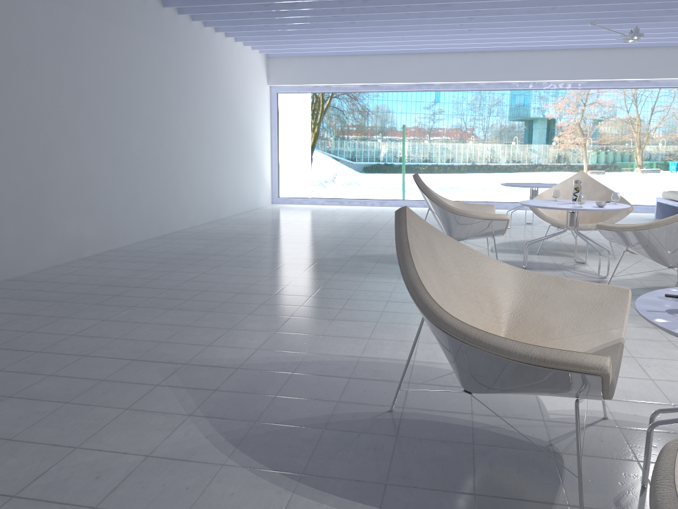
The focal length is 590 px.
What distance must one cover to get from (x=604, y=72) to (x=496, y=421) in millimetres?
8217

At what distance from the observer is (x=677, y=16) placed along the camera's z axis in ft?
22.7

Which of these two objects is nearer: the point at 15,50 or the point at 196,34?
the point at 15,50

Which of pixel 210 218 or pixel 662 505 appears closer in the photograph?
pixel 662 505

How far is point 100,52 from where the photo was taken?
532cm

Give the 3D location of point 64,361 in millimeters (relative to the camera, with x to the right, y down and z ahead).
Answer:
(-1240, 483, 2652)

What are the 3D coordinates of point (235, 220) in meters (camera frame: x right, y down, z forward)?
(-1.40, -0.46, 7.93)

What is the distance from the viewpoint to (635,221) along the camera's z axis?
319 inches

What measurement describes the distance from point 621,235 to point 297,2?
171 inches

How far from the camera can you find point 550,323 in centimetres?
210

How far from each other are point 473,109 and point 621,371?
357 inches

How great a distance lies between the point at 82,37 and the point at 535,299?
180 inches

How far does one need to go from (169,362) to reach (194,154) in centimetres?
503

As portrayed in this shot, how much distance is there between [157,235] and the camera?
6.46 m

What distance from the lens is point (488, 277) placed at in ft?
7.20

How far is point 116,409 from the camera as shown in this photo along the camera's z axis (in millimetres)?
2171

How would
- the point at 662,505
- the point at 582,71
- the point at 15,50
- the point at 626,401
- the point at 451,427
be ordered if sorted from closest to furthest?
the point at 662,505, the point at 451,427, the point at 626,401, the point at 15,50, the point at 582,71

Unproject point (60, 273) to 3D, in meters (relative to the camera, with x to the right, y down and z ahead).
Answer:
(-2.14, 0.15, 4.52)

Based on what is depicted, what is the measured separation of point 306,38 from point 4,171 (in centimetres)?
501

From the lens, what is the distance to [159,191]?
645cm

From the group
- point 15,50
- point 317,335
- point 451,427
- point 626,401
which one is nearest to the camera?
point 451,427

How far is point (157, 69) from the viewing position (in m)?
6.31

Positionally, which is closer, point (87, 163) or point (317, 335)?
point (317, 335)
